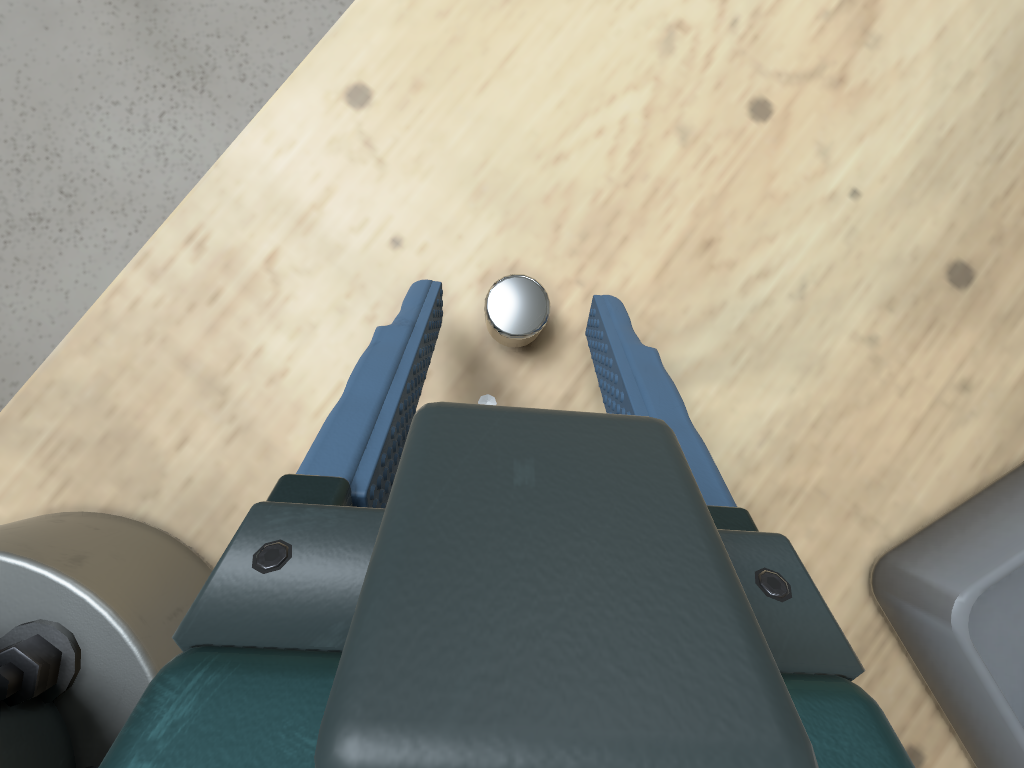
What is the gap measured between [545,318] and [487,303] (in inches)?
0.91

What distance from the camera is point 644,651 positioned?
3.0 cm

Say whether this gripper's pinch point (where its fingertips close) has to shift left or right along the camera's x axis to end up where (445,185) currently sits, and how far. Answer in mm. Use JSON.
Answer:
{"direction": "left", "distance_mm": 32}

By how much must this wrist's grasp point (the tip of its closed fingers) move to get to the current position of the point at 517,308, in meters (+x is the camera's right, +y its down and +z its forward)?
(0.001, 0.000, 0.000)

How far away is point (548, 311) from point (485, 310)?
0.02 metres

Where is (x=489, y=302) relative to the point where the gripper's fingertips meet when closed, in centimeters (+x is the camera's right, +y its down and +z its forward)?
(-1.0, -0.2, 0.0)

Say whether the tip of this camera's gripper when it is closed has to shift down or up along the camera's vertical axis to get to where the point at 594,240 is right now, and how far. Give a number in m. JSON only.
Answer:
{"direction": "up", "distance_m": 0.036}

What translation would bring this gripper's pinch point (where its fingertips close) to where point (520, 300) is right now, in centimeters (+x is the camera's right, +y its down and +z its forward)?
(0.2, -0.3, 0.1)

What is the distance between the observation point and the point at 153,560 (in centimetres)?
16.6

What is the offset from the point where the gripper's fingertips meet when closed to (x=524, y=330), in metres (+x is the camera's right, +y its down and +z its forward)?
(0.003, 0.009, 0.000)

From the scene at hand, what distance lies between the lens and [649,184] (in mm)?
200

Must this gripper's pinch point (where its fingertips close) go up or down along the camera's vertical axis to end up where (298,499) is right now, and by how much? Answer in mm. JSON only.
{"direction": "down", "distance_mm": 49}

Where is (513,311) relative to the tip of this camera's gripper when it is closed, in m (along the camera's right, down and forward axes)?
(-0.001, 0.001, 0.000)

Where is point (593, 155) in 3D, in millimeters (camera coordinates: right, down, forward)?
(38, -105, 199)

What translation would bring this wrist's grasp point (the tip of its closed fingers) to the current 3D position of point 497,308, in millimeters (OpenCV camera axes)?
(-7, 0, 0)

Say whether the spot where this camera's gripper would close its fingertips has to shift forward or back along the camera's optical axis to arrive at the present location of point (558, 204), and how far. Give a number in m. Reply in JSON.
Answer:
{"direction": "forward", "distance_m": 0.031}

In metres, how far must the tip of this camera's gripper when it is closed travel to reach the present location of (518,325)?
0.007

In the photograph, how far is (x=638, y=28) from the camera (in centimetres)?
20.3

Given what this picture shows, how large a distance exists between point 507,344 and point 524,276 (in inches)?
1.23

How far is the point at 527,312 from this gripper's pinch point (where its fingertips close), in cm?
0.5
